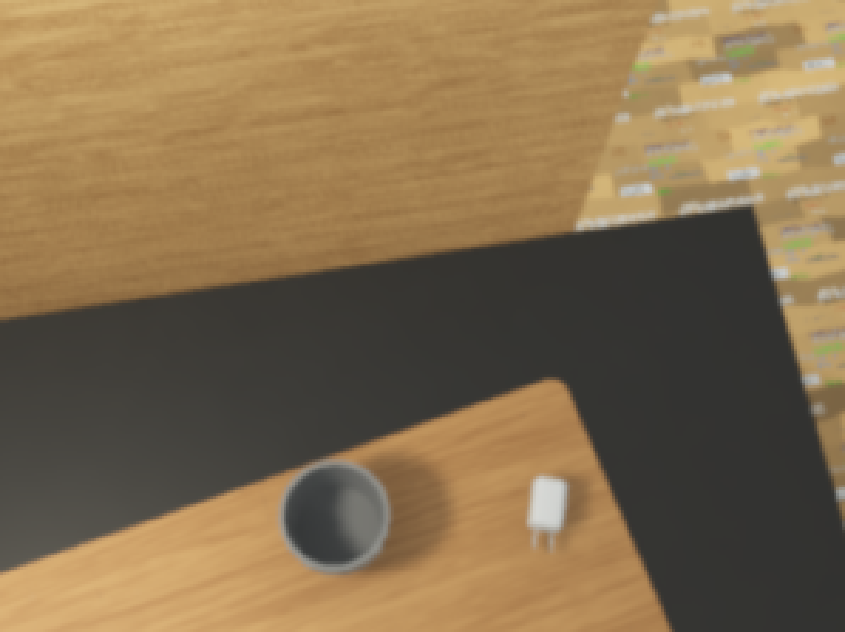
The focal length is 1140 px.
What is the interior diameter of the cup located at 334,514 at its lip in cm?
7 cm.

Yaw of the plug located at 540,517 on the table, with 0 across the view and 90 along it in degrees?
81 degrees.

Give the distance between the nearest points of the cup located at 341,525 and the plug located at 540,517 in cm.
11 cm.

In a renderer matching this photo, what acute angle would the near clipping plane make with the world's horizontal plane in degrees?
20 degrees.

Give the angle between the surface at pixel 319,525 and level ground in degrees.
0 degrees.

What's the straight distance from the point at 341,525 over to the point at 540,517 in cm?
16 cm.

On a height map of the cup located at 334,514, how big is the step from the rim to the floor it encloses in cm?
6 cm.

